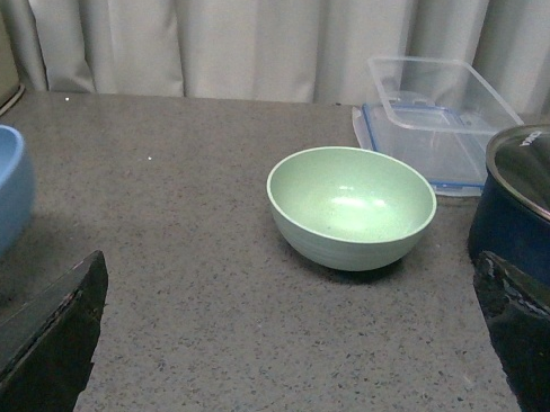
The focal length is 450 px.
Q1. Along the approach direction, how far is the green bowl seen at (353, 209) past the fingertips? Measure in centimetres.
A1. 26.7 cm.

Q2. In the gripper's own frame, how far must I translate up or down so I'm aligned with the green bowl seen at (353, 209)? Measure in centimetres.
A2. Down by 18.0 cm.

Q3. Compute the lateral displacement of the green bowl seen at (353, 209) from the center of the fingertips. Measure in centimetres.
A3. Right by 9.3 cm.

